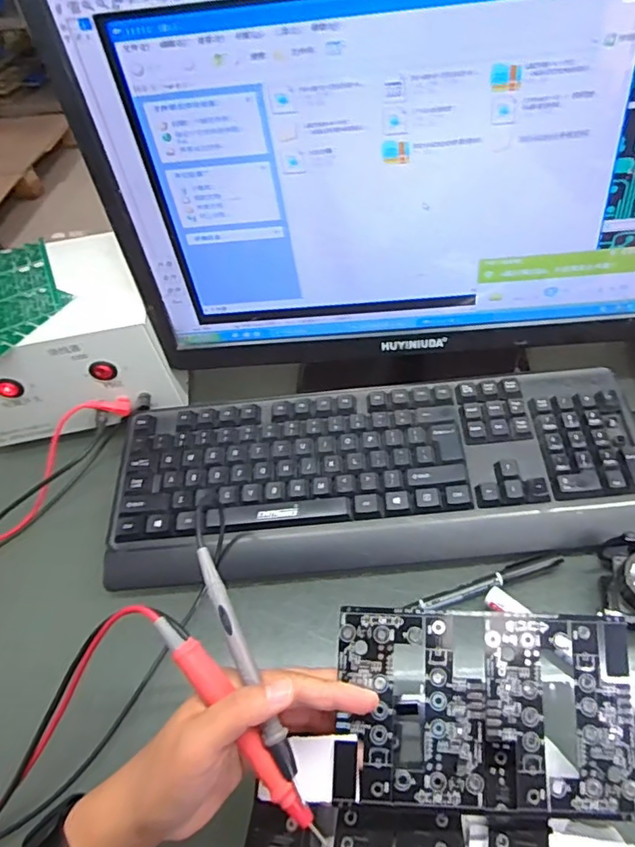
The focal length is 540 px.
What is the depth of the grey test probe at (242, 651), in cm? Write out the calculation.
Edge pixels: (196, 551), (293, 779)
Real span: about 13.6 cm
Apparent span = sqrt((293 - 196)^2 + (779 - 551)^2) = 248 px
Distance from the camera = focal length * real span / apparent span = 540 * 13.6 / 248 = 29.6 cm
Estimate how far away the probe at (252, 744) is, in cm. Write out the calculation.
Edge pixels: (161, 615), (328, 846)
Real span: about 14.9 cm
Apparent span = sqrt((328 - 161)^2 + (846 - 615)^2) = 285 px
Distance from the camera = focal length * real span / apparent span = 540 * 14.9 / 285 = 28.2 cm
